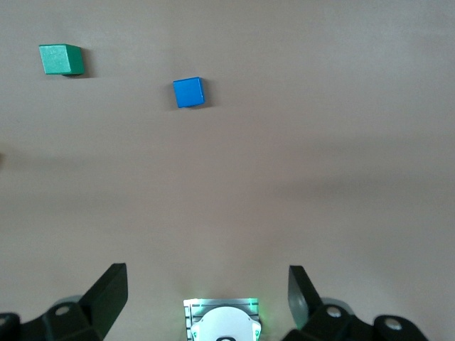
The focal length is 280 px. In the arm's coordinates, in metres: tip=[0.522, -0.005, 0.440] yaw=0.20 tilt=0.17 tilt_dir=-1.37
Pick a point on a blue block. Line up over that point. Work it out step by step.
Blue block: pixel (188, 89)
Where the gripper would land: (221, 139)
Error right in the image ≈ -0.060 m
Error up in the image ≈ 0.106 m
Image right, in the arm's axes = (cos(yaw), sin(yaw)) = (cos(0.20), sin(0.20)) = (0.980, 0.199)
Image up, in the arm's axes = (-sin(yaw), cos(yaw)) = (-0.199, 0.980)
Move = error right × image right + error up × image up = -0.060 × (0.980, 0.199) + 0.106 × (-0.199, 0.980) = (-0.080, 0.092) m
Target = tip + move = (0.522, -0.005) + (-0.080, 0.092) = (0.442, 0.087) m
Distance to move = √((-0.080)² + 0.092²) = 0.122 m
Lined up before moving (within 0.02 m)? 0.122 ≥ 0.02, so no
